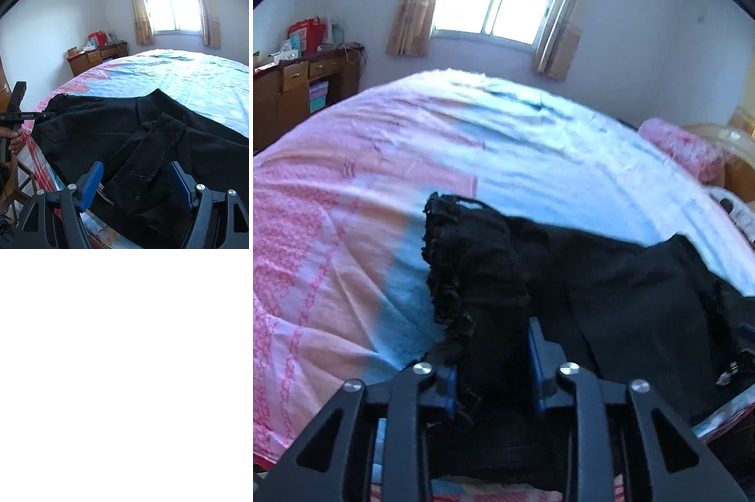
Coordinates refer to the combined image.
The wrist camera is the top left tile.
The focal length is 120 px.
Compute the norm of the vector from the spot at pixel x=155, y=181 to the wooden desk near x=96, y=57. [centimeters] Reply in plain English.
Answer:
It comes to 206.8 centimeters.
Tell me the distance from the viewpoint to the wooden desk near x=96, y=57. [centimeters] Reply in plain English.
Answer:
Close to 171.8 centimeters.
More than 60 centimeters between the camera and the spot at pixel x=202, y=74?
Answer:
No
